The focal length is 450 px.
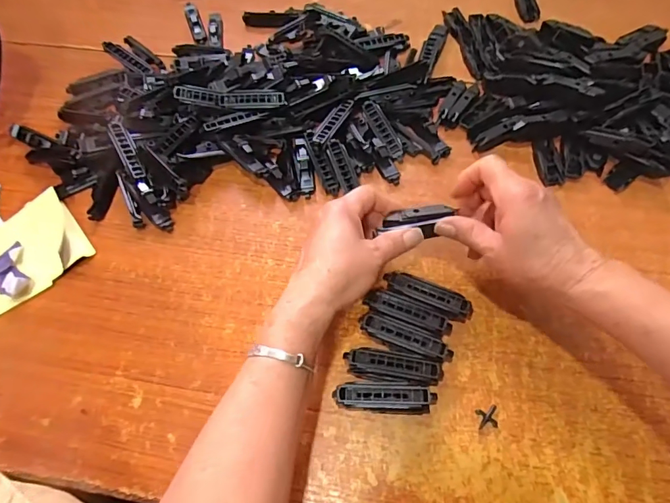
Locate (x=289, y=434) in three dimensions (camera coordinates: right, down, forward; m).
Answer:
(-0.030, 0.119, 0.291)

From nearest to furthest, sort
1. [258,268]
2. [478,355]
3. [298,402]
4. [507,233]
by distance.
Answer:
[298,402] < [507,233] < [478,355] < [258,268]

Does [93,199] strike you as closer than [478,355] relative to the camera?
No

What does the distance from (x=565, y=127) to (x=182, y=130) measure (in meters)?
0.419

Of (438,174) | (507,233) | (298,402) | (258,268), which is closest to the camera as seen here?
(298,402)

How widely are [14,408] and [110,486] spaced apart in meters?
0.117

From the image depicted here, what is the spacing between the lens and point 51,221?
45.8cm

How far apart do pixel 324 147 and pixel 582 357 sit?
1.048 feet

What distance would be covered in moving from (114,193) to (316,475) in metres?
0.356

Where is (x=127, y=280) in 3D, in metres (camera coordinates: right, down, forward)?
(-0.207, 0.029, 0.448)

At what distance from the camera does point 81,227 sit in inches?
18.63

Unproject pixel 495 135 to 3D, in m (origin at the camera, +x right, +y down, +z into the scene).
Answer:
(0.173, -0.126, 0.486)

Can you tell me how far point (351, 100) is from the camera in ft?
1.692

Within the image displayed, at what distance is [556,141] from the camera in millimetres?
501

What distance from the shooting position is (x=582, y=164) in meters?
0.482

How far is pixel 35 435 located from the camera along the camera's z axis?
37.7 cm

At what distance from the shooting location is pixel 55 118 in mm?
554

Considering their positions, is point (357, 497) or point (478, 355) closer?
point (357, 497)

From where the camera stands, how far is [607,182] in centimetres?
47.1

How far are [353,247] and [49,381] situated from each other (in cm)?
30.0

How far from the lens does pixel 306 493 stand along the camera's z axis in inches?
13.82

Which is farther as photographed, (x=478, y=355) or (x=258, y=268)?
(x=258, y=268)

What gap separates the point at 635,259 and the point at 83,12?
77.3 cm
